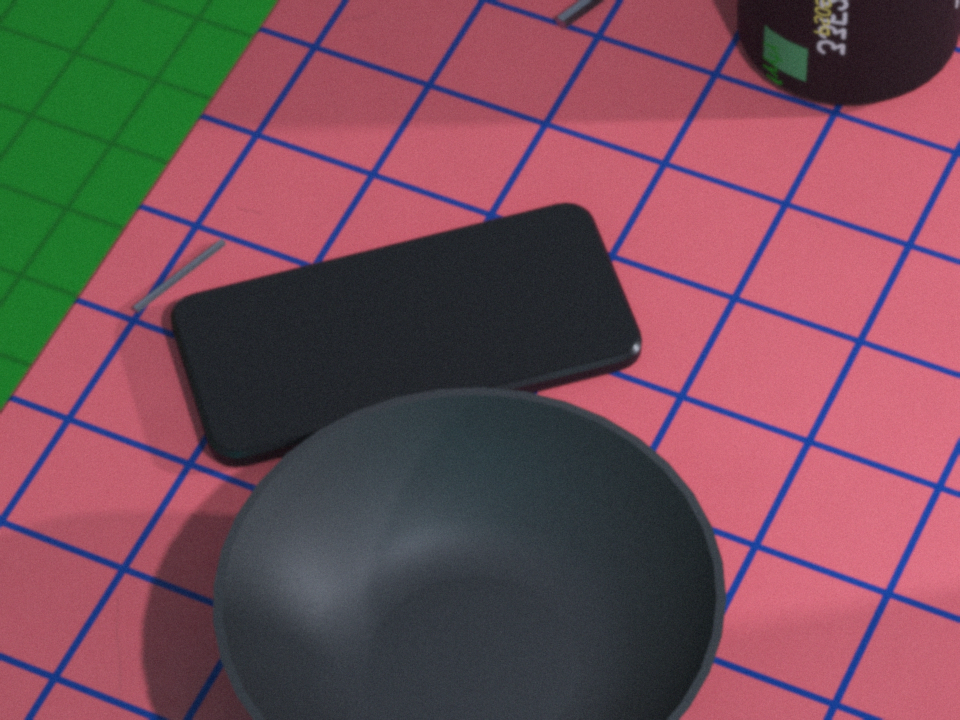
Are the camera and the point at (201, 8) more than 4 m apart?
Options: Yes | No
No
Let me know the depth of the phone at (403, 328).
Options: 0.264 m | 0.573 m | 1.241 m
1.241 m
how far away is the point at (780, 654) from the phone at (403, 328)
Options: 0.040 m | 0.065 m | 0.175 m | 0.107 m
0.175 m
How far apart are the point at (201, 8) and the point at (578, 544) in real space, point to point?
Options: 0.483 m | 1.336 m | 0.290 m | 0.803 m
1.336 m
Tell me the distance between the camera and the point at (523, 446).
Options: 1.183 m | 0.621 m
1.183 m
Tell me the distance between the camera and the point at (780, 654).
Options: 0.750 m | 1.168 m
1.168 m
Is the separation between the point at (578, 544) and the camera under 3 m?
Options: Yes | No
Yes
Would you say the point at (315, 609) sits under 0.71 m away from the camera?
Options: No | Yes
No
